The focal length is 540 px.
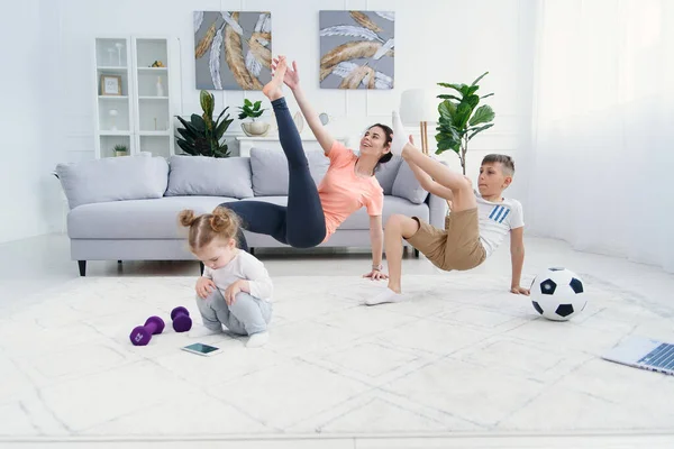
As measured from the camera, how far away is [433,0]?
596 cm

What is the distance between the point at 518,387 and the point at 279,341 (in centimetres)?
82

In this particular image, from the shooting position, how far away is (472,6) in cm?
594

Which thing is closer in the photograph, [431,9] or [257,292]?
[257,292]

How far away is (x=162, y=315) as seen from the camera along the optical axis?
7.52 ft

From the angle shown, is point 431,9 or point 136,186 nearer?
point 136,186

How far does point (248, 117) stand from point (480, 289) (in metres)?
3.88

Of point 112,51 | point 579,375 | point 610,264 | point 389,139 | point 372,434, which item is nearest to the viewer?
point 372,434

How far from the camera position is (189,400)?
1.40m

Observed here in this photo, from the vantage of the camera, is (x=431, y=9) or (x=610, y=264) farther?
(x=431, y=9)

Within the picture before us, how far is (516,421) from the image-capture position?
1276 millimetres

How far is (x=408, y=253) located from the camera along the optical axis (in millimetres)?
4207

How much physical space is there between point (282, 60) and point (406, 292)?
127cm

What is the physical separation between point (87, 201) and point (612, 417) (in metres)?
3.25

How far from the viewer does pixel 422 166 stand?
2.30 m

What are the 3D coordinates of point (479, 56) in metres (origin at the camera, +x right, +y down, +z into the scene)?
(1.57, -1.85, 5.97)

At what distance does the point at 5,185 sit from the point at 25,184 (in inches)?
12.5

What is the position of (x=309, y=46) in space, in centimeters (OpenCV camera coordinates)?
(-30, -197, 598)

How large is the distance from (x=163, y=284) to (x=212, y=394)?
1649mm

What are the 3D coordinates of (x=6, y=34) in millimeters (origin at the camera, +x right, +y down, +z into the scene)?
(-3194, -1838, 5219)

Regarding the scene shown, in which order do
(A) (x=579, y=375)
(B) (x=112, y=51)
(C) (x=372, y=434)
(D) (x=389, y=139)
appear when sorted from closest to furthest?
(C) (x=372, y=434)
(A) (x=579, y=375)
(D) (x=389, y=139)
(B) (x=112, y=51)

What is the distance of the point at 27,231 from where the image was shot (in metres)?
5.53

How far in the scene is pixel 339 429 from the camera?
1240mm
